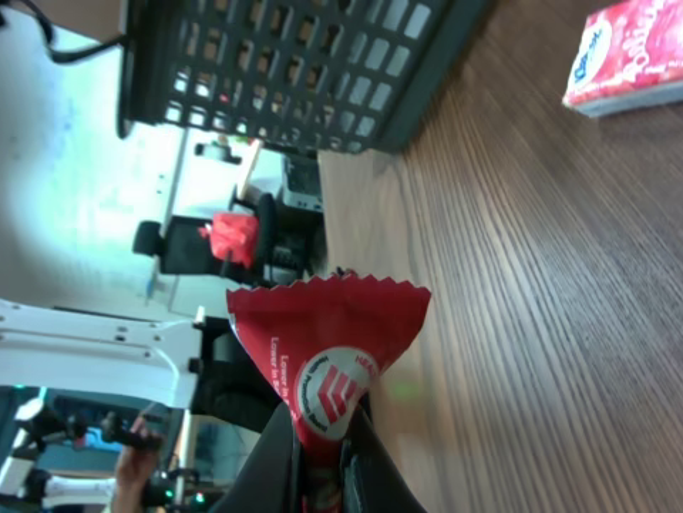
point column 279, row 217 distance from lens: 106.5 inches
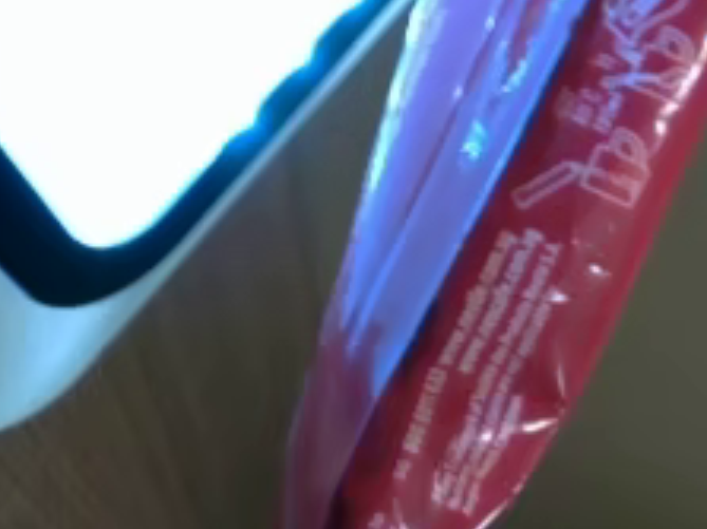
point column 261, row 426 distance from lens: 17.2 inches
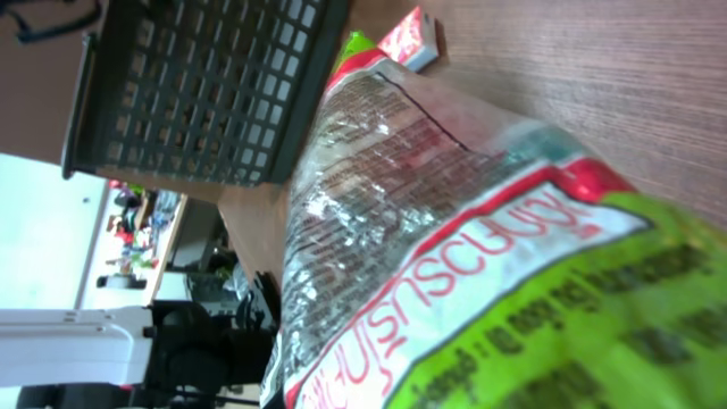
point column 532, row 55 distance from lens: 10.6 inches
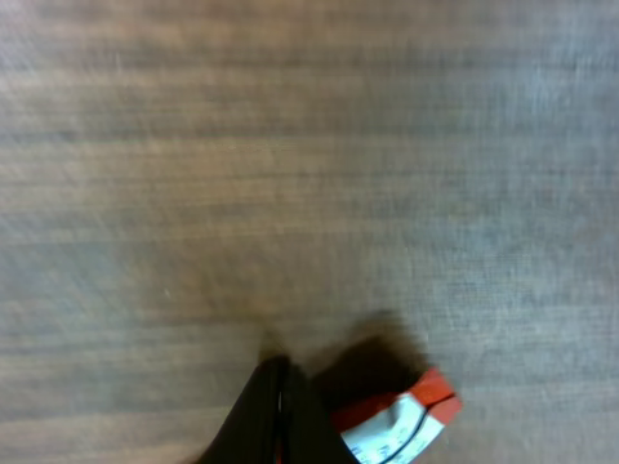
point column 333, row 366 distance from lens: 3.8 inches
